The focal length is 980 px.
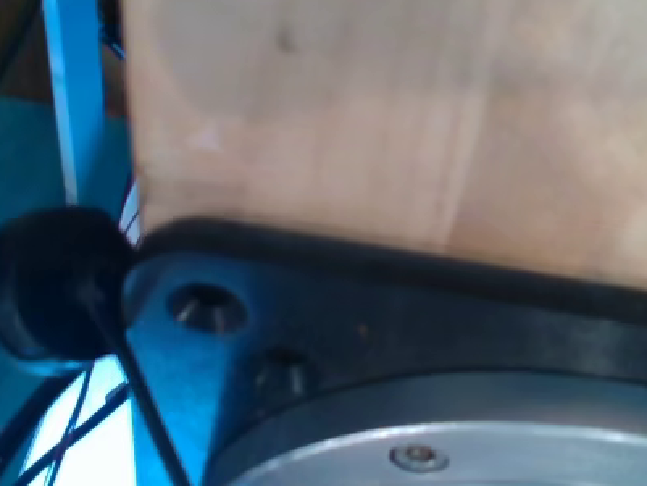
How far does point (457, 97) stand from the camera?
11.5 cm

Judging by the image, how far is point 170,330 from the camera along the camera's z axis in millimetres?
145

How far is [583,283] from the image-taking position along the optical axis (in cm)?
13.4

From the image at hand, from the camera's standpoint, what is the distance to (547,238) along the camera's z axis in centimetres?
13.0

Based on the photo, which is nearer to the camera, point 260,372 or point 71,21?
point 260,372

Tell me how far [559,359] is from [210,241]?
51 mm

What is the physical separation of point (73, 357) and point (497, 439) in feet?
0.21

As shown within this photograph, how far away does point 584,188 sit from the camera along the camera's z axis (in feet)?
0.40

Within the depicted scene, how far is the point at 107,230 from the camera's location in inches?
5.98

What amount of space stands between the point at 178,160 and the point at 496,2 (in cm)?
4.6

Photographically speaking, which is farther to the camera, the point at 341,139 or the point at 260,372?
the point at 260,372

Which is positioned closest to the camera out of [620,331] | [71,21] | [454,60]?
[454,60]

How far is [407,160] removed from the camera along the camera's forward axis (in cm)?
12.3

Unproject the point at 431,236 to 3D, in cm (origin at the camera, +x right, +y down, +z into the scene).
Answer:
(1.5, -0.1, 13.2)

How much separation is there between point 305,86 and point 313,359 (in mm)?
47

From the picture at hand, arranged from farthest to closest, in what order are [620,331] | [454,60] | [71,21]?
[71,21] > [620,331] > [454,60]

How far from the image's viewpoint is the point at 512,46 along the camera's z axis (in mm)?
108

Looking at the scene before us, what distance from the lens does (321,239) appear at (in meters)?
0.14

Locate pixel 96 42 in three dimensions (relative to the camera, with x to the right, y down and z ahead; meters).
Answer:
(-0.223, -0.196, 0.958)

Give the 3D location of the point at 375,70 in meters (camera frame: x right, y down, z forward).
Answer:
(0.006, -0.020, 0.113)

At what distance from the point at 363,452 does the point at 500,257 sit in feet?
0.12
